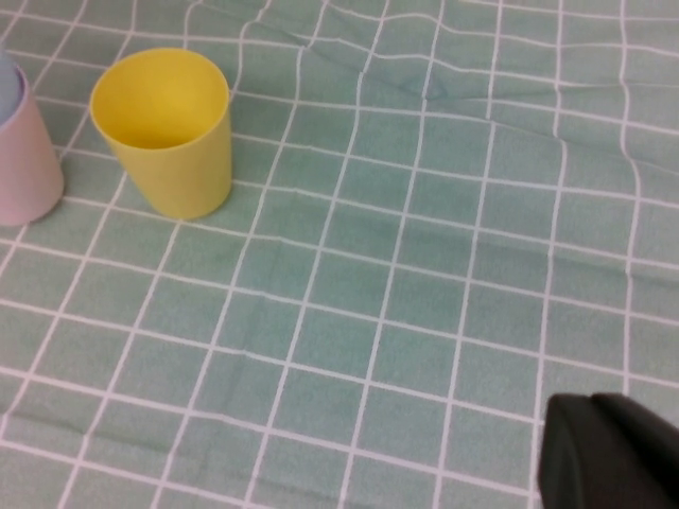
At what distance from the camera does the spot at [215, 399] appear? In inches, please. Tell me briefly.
Relative to the camera, the spot at [215, 399] sits at a depth of 14.5 inches.

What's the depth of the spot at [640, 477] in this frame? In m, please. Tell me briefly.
From where the picture was taken, the spot at [640, 477] is about 0.083 meters away.

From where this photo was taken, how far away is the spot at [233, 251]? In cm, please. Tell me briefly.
Seen from the camera, the spot at [233, 251] lies at a depth of 41.4 centimeters.

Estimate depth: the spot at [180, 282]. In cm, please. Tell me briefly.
The spot at [180, 282] sits 40.3 centimeters from the camera.

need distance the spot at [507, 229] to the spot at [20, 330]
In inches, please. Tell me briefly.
As the crow flies, the spot at [507, 229] to the spot at [20, 330] is 12.2 inches.

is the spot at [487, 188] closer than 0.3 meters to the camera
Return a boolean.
False

